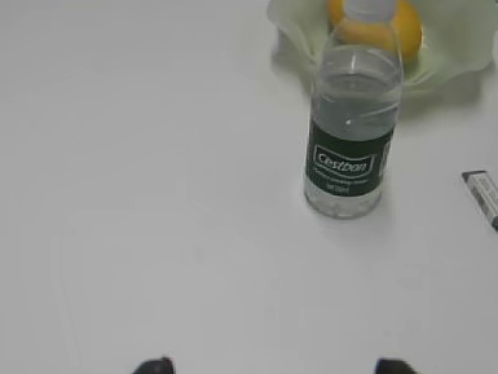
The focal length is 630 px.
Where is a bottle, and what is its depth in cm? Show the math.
Pixel: (358, 82)
Edges: (315, 84), (399, 102)
Span in pixels = √((399 - 315)² + (102 - 84)²) = 86 px
Physical span ≈ 5.5 cm
Distance = focal length × physical span / span in pixels = 630 × 5.5 / 86 = 40.3 cm
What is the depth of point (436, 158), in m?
0.524
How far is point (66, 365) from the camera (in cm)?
38.8
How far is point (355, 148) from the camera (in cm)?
42.2
